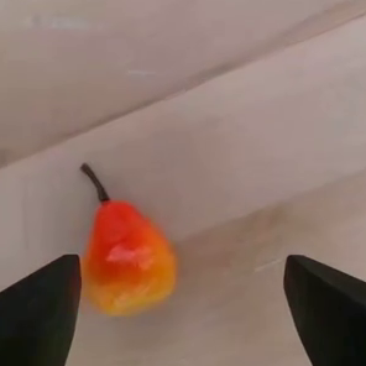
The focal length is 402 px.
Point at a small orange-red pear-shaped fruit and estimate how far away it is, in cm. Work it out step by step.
Pixel: (126, 259)
Endpoints: (89, 240), (167, 240)
Size in the image = 167 − 89 = 78 px
Actual size ≈ 2.4 cm
Distance from the camera = focal length × actual size / size in the image = 402 × 2.4 / 78 = 12.4 cm
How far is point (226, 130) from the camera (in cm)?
13.6
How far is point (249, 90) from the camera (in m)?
0.134
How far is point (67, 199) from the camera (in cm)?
14.3
